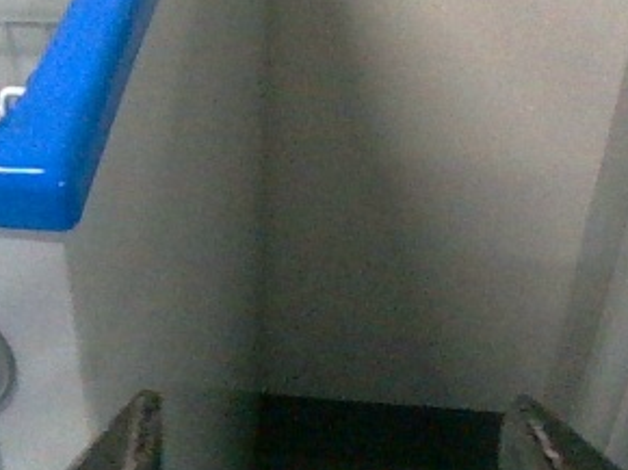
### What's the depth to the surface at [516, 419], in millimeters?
Maybe 97 millimeters.

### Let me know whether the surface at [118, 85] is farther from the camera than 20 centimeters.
yes

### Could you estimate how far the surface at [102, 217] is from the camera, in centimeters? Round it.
Approximately 34 centimeters.

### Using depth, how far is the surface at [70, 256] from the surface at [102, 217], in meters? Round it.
Roughly 0.04 meters in a straight line.

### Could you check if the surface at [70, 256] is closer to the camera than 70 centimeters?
yes

